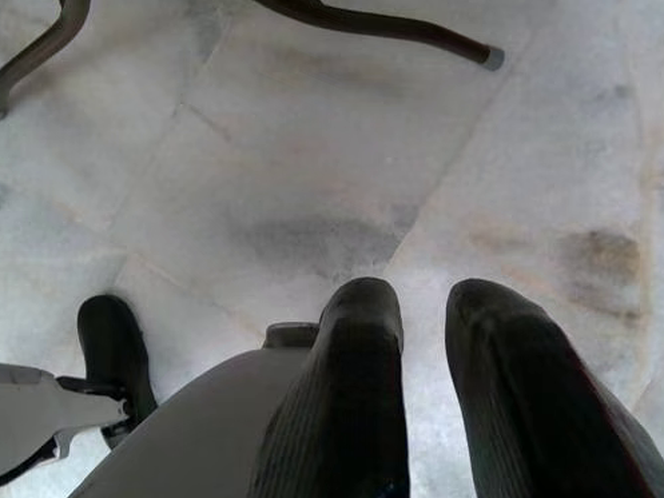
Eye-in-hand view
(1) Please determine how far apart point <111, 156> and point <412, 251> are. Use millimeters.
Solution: About 391 millimeters apart.
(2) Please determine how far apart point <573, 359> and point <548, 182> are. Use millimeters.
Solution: About 621 millimeters apart.
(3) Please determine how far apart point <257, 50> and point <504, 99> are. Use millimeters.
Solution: About 305 millimeters apart.
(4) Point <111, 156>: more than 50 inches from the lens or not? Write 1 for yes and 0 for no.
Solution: 0
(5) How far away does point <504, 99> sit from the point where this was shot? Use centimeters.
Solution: Approximately 64 centimeters.
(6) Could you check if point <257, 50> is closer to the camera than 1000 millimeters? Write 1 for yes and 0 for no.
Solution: 1
